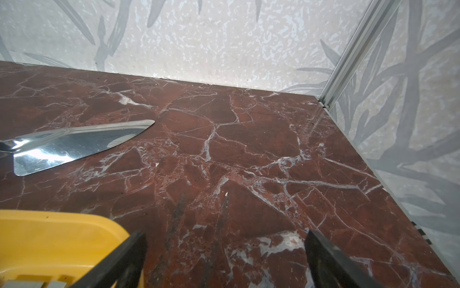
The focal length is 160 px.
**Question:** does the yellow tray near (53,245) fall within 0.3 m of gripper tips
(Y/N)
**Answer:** Y

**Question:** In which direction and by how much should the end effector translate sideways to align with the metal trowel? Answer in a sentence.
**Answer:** The left-right offset of the metal trowel with respect to the end effector is 0.214 m to the left.

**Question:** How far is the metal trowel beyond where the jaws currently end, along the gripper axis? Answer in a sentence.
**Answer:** The approach-axis offset between the TCP and the metal trowel is 0.108 m.

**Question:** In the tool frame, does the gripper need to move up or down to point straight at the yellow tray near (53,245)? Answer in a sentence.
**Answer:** To aim directly at the yellow tray near (53,245), the end effector must shift, in its own frame, down.

